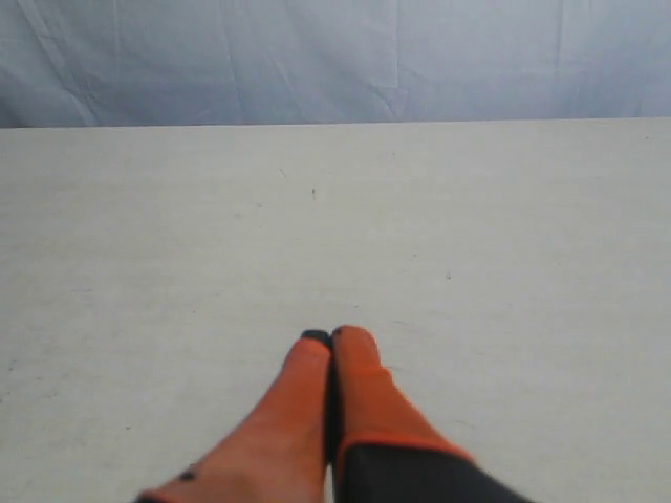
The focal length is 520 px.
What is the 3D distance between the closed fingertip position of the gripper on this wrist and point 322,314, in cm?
24.8

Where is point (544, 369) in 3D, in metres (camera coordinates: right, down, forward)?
(0.127, 0.085, 0.315)

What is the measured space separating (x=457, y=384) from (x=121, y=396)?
203mm

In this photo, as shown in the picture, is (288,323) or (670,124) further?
(670,124)

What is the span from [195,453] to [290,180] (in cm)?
31.7

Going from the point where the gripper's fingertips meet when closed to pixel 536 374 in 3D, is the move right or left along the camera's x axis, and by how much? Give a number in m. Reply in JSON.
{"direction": "right", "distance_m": 0.122}

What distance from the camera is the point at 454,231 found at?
17.66 inches

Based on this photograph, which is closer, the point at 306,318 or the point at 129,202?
the point at 306,318

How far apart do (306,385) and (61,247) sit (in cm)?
43.9

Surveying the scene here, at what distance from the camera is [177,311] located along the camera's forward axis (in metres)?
0.38

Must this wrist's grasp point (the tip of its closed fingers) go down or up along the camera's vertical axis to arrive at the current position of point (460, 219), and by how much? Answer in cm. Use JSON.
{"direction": "up", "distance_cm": 4.0}

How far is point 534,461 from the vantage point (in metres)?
0.27

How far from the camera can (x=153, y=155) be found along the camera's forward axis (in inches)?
24.29

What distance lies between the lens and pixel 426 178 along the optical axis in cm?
53.4

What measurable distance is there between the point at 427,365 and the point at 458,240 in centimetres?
14.4

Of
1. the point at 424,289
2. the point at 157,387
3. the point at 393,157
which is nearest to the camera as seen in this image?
the point at 157,387

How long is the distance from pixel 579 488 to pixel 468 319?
123 mm

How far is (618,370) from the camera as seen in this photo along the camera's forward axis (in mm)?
313

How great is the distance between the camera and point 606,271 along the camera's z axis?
390 millimetres

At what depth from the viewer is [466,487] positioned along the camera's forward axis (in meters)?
0.06

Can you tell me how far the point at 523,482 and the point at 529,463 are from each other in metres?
0.01

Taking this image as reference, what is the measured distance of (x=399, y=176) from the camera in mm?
541

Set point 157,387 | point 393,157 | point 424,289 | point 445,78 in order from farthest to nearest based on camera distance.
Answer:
point 445,78, point 393,157, point 424,289, point 157,387

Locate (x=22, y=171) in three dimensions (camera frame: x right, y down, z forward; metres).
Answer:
(-0.359, -0.067, 0.601)

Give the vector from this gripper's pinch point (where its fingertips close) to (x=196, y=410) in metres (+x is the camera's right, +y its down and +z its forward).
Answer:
(-0.080, 0.074, 0.184)

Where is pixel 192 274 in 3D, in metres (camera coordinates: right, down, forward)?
(-0.114, 0.036, 0.416)

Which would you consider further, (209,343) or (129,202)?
(129,202)
